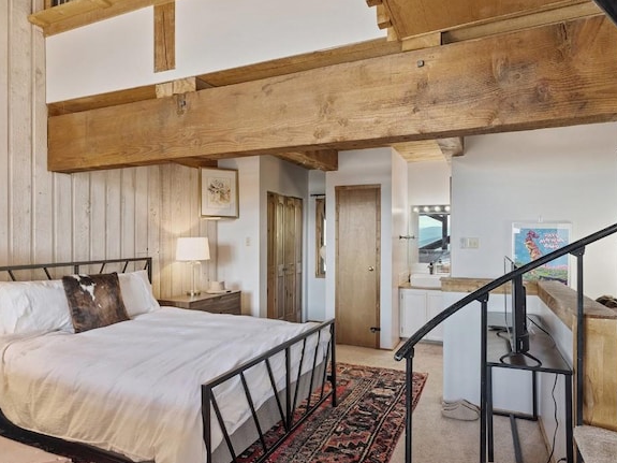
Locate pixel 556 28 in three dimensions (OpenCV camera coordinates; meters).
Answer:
(1.05, -0.86, 1.66)

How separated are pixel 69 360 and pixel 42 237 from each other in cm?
144

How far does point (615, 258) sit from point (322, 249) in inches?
140

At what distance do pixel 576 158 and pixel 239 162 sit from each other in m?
3.55

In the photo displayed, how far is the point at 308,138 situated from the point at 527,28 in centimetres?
111

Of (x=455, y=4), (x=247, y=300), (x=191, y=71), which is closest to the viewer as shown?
(x=455, y=4)

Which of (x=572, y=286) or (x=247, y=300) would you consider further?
(x=247, y=300)

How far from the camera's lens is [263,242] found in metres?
4.91

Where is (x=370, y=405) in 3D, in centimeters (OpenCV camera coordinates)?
(50, 138, 312)

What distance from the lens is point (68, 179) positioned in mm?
3418

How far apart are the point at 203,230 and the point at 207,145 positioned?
2653 millimetres

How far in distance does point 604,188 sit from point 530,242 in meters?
0.71

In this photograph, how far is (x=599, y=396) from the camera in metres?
1.43

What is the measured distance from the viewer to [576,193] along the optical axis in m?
3.28

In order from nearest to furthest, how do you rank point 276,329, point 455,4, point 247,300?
point 455,4
point 276,329
point 247,300

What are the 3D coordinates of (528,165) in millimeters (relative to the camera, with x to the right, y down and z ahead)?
(1873, -556, 3329)

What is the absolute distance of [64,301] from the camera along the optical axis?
2.91m

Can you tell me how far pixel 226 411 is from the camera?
1952mm

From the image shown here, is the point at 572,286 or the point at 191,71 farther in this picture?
the point at 572,286

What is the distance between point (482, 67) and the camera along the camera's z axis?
70.2 inches

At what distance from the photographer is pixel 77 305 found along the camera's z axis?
2.92m

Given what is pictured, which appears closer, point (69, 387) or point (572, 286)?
point (69, 387)

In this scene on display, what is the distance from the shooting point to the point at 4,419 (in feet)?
8.36
